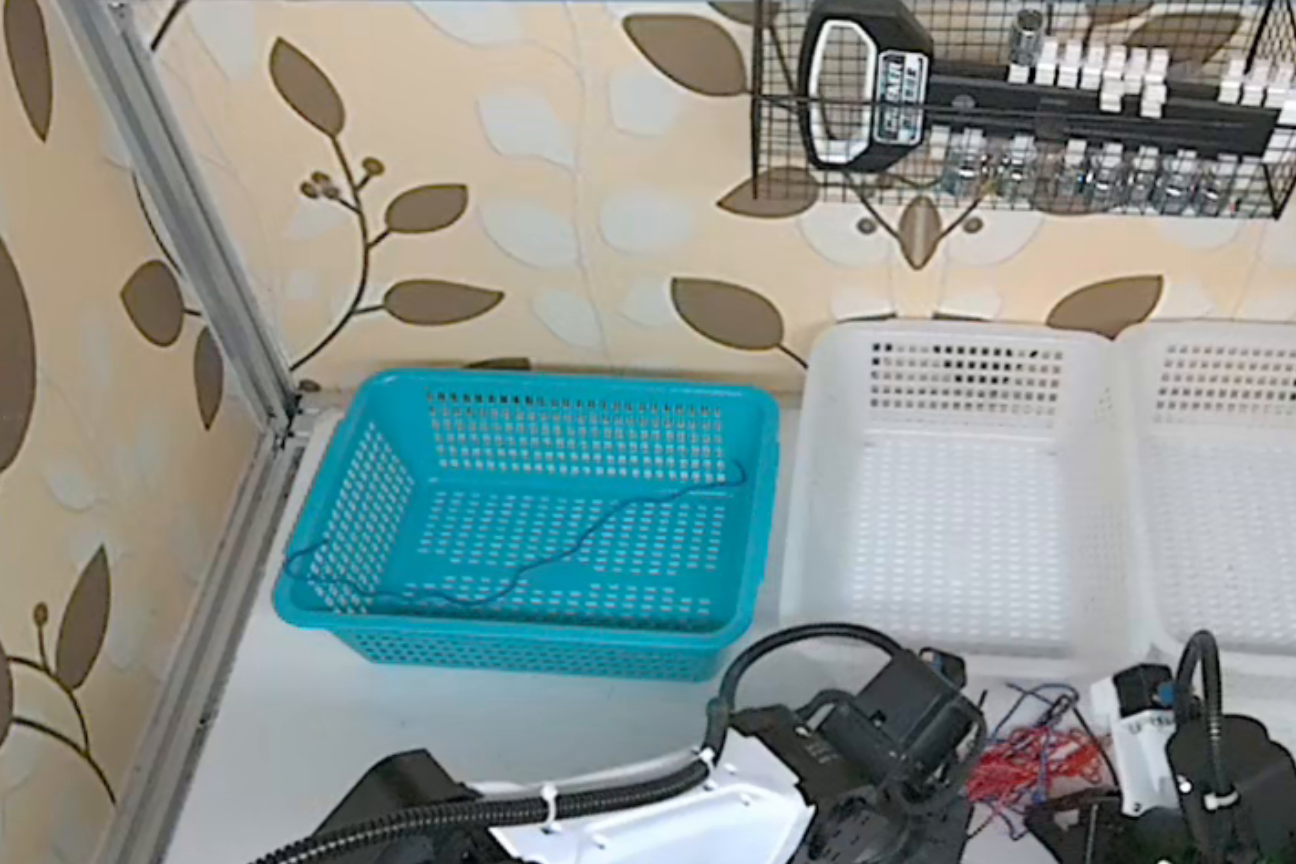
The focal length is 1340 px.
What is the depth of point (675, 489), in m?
1.146
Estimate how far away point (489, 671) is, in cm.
102.3
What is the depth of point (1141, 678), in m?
0.832
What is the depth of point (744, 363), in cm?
122.8
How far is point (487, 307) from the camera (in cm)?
118.4
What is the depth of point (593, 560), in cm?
111.2
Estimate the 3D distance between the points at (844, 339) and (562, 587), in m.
0.317
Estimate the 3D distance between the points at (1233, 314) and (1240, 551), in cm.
22.1
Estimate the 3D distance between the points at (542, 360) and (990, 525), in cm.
43.9
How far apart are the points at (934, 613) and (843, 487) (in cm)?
15.3
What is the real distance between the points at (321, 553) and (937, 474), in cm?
50.7
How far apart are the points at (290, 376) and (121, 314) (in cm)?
22.1
